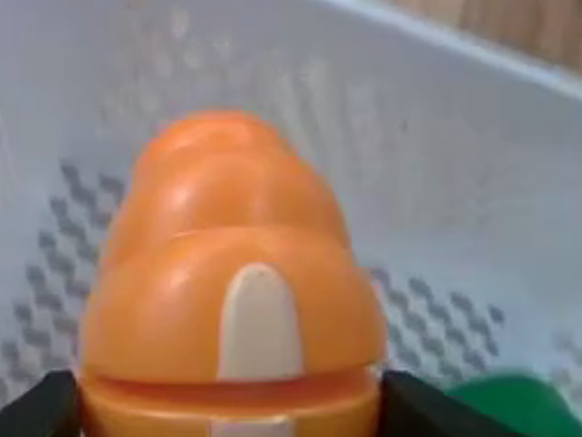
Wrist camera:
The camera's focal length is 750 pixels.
From the viewpoint of this photo, the carrot at <228, 403> is 3 inches away.
The surface at <164, 173> sits 4 inches from the camera.
The surface at <164, 173> lies at a distance from the surface at <458, 54> of about 3 inches.
Between the surface at <479, 12> and the surface at <129, 100>, the greater distance from the camera belongs to the surface at <479, 12>.
The estimated depth of the surface at <323, 385> from the camera is 4 inches.
The real-world distance between the surface at <389, 187> and the surface at <479, 12> is approximately 4 inches.
Along the camera's viewing axis, the surface at <458, 54> is 7 inches out.
The camera is separated from the surface at <389, 187> by 9 inches.
